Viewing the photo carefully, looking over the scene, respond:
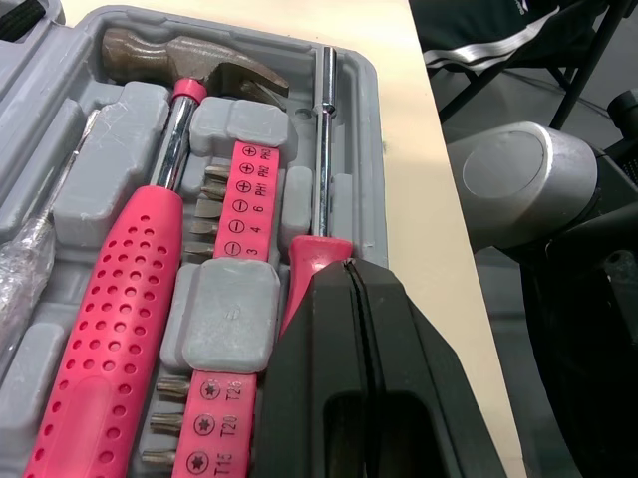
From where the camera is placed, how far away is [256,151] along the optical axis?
129mm

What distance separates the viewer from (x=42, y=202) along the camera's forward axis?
0.110 meters

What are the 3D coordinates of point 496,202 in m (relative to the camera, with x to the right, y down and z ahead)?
(0.118, -0.024, 0.260)

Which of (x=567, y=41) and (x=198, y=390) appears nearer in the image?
(x=198, y=390)

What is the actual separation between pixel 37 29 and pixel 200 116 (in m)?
0.069

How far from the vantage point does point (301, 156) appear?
0.465 feet

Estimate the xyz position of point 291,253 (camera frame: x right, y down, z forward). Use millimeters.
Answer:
(-8, 4, 112)

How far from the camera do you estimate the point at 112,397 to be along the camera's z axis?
0.085m

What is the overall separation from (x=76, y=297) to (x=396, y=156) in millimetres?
130

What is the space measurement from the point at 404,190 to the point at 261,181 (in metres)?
0.065

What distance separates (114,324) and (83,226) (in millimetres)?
32

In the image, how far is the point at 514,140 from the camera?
10.14 inches

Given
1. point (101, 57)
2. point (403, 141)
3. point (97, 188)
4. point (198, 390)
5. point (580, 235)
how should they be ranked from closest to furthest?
point (198, 390) → point (97, 188) → point (101, 57) → point (403, 141) → point (580, 235)

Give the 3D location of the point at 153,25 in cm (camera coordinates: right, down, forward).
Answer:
(-6.6, -8.5, 15.4)

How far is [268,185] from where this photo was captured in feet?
0.404

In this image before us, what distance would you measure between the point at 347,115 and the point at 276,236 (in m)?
0.062

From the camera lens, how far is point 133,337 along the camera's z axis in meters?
0.093

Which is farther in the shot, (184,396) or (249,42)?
(249,42)

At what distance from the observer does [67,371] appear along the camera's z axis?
8.7 centimetres

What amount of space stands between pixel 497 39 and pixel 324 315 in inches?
33.70

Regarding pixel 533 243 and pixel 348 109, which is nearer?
pixel 348 109

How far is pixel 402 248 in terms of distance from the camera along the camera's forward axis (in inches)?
5.67

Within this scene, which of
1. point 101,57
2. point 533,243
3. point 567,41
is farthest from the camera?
point 567,41
